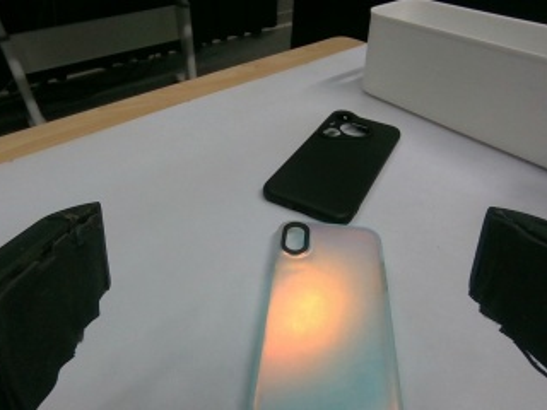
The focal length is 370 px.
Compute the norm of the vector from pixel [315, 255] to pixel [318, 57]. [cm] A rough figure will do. 46
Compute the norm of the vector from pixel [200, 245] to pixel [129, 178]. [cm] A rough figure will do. 11
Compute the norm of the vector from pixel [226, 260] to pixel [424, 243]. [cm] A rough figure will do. 15
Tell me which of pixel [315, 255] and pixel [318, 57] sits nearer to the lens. pixel [315, 255]
